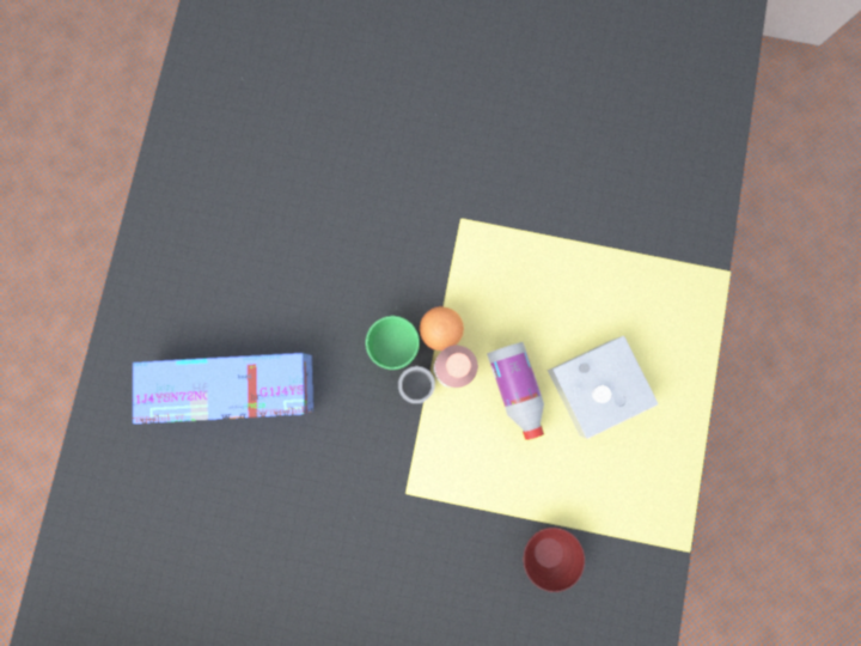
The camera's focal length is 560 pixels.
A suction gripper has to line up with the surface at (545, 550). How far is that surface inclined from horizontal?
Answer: approximately 0 degrees
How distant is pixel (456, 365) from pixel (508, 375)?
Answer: approximately 125 millimeters
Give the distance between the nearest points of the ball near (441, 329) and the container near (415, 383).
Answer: approximately 33 millimeters
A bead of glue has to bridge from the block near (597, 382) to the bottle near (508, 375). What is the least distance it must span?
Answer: approximately 26 millimeters
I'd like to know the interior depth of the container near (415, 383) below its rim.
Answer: approximately 59 millimeters
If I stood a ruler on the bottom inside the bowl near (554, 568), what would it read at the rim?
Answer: approximately 33 millimeters
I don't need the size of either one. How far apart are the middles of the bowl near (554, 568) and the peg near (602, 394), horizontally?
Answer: approximately 242 millimeters
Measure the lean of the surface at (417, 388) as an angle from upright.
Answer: approximately 90 degrees
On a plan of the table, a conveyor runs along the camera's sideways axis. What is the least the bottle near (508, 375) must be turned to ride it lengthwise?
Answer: approximately 72 degrees
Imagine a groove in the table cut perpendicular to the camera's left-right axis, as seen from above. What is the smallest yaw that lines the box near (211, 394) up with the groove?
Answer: approximately 84 degrees
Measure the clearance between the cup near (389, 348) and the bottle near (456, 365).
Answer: approximately 30 millimeters
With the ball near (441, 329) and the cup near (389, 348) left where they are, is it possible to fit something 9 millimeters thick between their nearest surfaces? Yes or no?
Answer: no
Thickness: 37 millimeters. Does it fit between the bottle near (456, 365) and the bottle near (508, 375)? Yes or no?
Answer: no
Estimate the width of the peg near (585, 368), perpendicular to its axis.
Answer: approximately 15 millimeters
